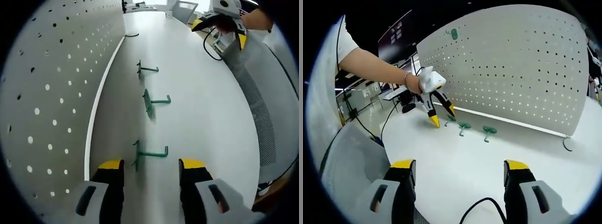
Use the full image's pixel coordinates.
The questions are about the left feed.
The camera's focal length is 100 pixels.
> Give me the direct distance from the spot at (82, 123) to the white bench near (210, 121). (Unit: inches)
about 7.9 in
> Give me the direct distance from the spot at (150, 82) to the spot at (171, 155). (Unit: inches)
about 5.2 in
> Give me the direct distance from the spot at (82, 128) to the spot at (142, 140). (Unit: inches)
about 3.5 in
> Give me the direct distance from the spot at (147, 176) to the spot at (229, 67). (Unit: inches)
about 14.6 in
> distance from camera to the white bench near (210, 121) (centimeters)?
about 14.5 cm
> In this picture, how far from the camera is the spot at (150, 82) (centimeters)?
about 18.0 cm
